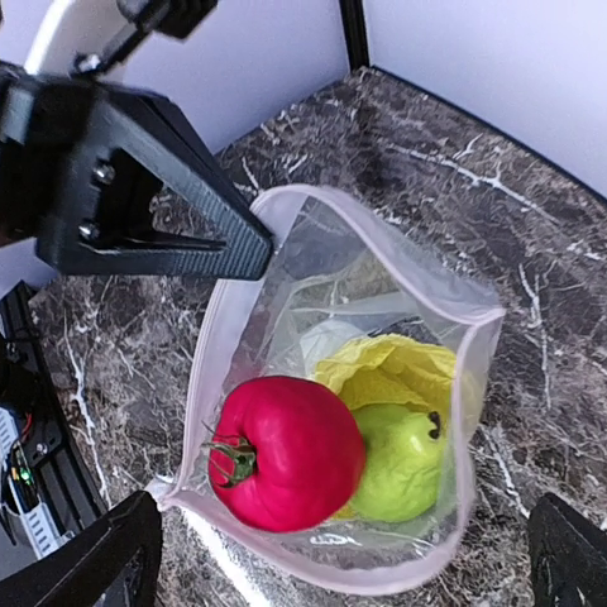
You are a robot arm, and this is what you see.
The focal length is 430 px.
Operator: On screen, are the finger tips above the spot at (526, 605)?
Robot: Yes.
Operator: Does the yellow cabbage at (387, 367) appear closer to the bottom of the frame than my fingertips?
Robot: No.
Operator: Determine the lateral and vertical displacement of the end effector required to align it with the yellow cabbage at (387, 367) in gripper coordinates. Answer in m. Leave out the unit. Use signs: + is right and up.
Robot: [0.025, -0.058]
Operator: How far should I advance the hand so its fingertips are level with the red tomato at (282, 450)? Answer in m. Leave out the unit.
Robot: 0.066
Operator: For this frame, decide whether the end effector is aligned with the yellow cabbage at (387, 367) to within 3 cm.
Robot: No.
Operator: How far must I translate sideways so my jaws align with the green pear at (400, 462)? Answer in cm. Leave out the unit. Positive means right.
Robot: 2.7
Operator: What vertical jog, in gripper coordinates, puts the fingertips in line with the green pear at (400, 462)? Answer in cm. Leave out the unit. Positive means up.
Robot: -7.1
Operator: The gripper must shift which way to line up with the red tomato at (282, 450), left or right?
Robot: left
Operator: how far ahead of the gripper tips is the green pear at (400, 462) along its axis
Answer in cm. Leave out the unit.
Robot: 8.9
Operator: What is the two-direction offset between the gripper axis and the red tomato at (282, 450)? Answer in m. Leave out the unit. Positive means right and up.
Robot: [-0.026, -0.041]
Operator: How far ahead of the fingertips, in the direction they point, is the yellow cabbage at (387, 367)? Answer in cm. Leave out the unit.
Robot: 15.5
